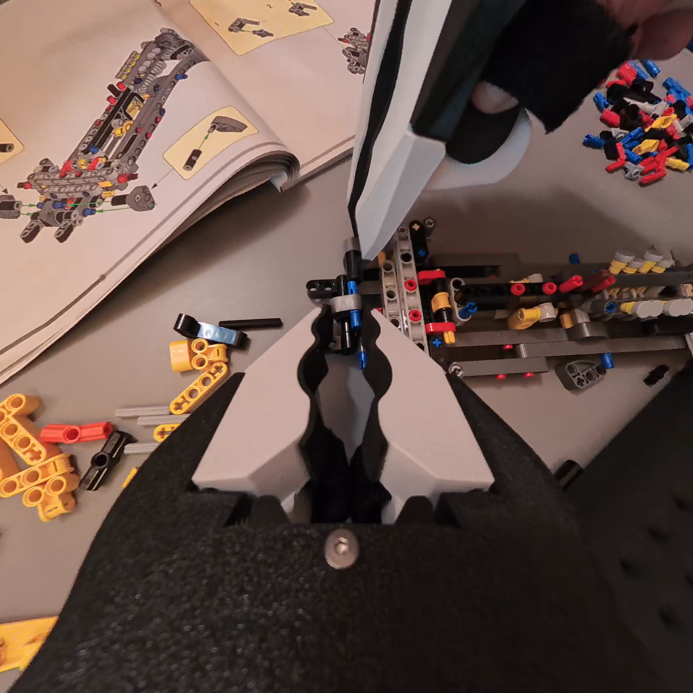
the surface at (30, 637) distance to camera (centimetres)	10.9
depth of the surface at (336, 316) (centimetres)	14.0
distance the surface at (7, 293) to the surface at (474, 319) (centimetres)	23.6
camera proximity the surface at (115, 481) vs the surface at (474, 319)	surface at (115, 481)
